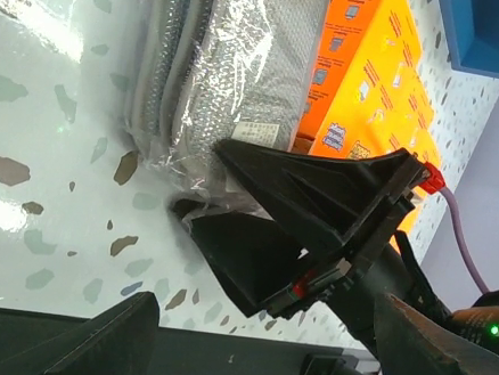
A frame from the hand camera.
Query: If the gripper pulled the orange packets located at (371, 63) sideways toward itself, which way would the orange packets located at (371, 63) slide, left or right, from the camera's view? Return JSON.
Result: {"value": "left"}
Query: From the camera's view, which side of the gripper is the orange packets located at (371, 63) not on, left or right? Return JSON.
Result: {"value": "left"}
